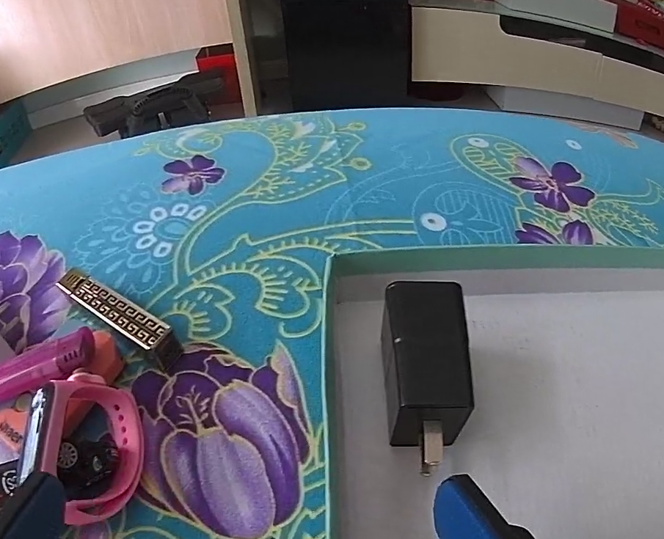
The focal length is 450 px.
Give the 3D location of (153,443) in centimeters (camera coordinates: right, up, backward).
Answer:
(-7.4, -7.2, -16.8)

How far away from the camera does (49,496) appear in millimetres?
78

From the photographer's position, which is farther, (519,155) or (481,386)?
(519,155)

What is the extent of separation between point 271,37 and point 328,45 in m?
0.30

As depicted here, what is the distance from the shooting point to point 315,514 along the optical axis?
0.488 ft

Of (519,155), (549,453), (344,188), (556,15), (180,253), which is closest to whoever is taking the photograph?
(549,453)

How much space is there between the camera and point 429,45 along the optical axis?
1135 mm

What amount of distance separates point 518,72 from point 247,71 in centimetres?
82.9

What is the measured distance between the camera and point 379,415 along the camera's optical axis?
175 mm

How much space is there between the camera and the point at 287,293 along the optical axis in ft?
0.74

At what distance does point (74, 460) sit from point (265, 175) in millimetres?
208

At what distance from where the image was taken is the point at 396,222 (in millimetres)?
257

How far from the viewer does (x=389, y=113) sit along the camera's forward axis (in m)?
0.35

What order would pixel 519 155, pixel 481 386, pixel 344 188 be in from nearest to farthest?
1. pixel 481 386
2. pixel 344 188
3. pixel 519 155

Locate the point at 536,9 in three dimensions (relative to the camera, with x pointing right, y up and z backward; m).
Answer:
(0.651, 0.804, -1.107)

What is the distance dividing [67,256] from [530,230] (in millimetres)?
285

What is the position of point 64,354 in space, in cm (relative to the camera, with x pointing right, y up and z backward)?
(-10.9, -3.3, -15.9)

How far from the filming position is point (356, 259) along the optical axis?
204mm

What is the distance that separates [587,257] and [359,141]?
172 millimetres

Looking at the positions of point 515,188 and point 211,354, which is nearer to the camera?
point 211,354

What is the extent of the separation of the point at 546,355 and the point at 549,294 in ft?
0.13

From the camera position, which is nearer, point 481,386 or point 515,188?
point 481,386

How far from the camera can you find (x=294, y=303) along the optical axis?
0.22 m
